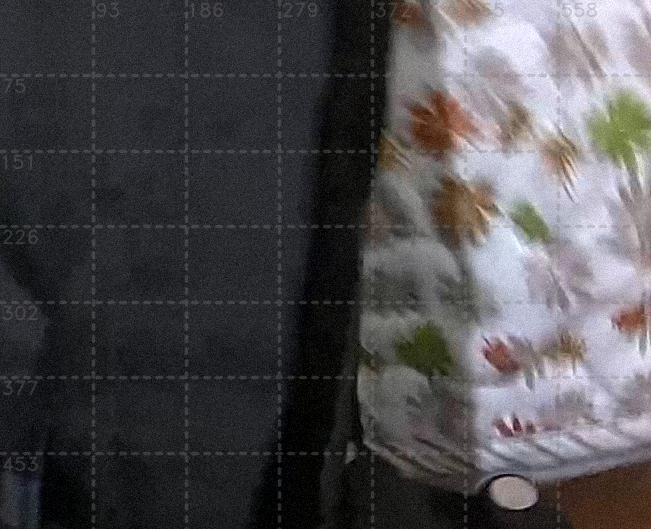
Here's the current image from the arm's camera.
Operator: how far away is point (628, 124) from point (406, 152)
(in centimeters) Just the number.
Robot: 4.7
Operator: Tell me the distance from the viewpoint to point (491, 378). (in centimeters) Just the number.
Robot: 11.0
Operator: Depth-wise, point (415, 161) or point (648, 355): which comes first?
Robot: point (648, 355)
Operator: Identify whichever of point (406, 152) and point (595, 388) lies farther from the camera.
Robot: point (406, 152)
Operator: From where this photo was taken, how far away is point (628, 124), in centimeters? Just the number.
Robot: 10.8
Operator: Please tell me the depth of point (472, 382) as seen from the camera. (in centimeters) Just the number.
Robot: 11.1
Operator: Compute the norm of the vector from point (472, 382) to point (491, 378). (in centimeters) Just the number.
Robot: 0.4
